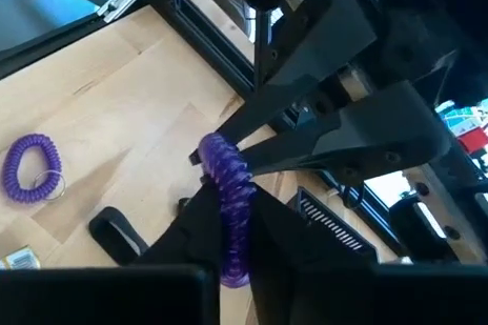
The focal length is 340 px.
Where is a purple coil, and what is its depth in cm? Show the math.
Location: (224, 166)
Opposite edges: (220, 135), (246, 283)
Size in pixels = √((246 − 220)² + (283 − 135)²) = 150 px
True size ≈ 4.6 cm
Distance = focal length × true size / size in pixels = 340 × 4.6 / 150 = 10.4 cm
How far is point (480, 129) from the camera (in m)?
2.107
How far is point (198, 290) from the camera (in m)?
0.036
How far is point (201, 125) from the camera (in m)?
0.439
